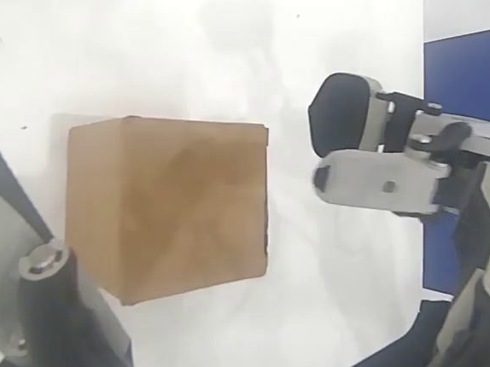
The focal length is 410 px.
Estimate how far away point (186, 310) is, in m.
0.28
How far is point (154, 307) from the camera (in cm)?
26.6
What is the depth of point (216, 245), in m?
0.20
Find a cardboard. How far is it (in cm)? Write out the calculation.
Position in the image: (167, 204)
Opposite edges: (166, 119), (166, 295)
Apparent size = 295 - 119 = 176 px
True size ≈ 7.7 cm
Depth = focal length · true size / apparent size = 410 · 7.7 / 176 = 17.9 cm
